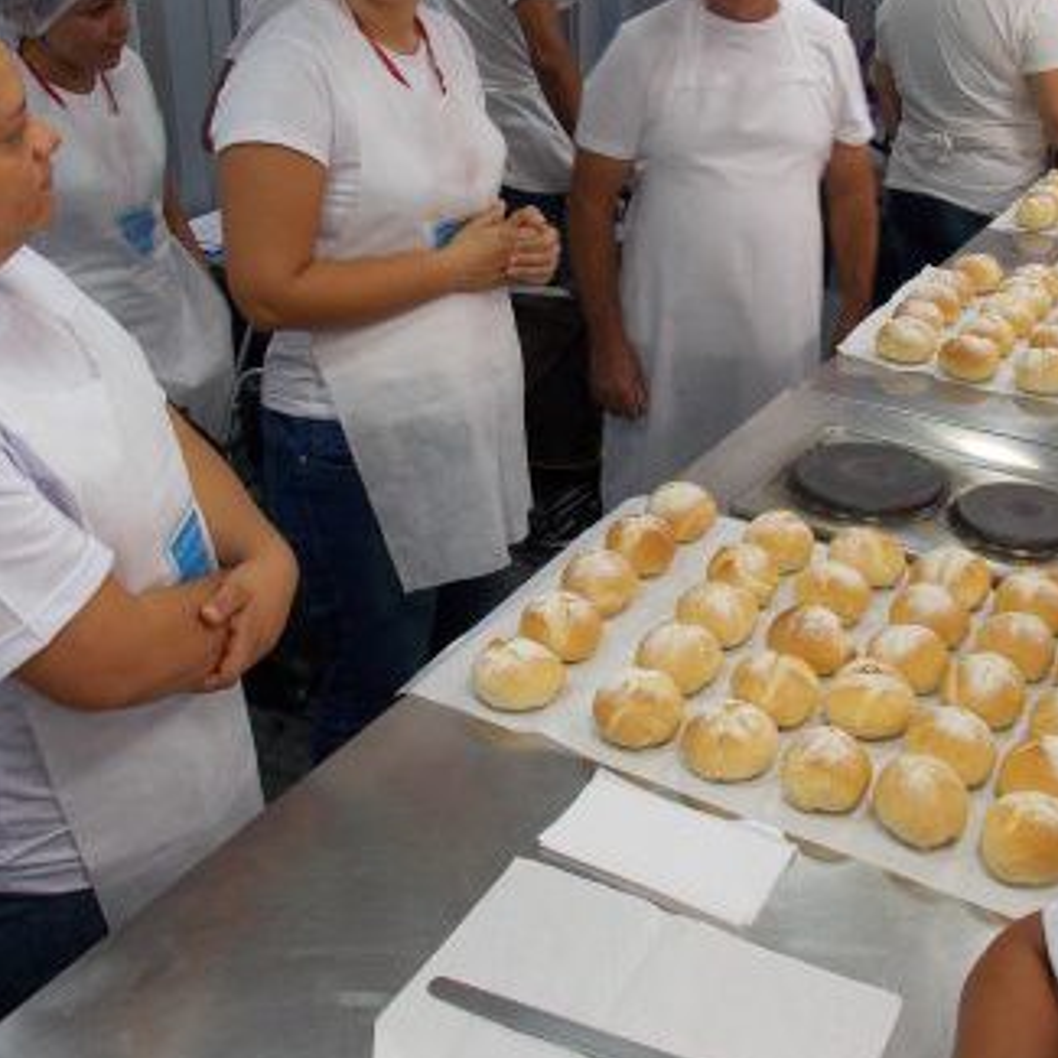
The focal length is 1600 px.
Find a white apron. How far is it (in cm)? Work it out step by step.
Pixel: (154, 542)
Endpoints: (50, 301), (174, 880)
Apparent size = √((174 − 50)² + (880 − 301)²) = 592 px
Actual size ≈ 46.2 cm
Distance = focal length × actual size / apparent size = 1600 × 46.2 / 592 = 124.9 cm
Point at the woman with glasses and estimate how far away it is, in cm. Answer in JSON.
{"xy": [382, 268], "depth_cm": 164.1}
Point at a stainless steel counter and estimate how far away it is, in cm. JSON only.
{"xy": [418, 867], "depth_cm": 110.5}
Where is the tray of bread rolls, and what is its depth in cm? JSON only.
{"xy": [841, 691], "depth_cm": 124.0}
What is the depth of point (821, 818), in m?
1.155
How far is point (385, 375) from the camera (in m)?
1.710
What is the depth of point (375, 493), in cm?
174.3
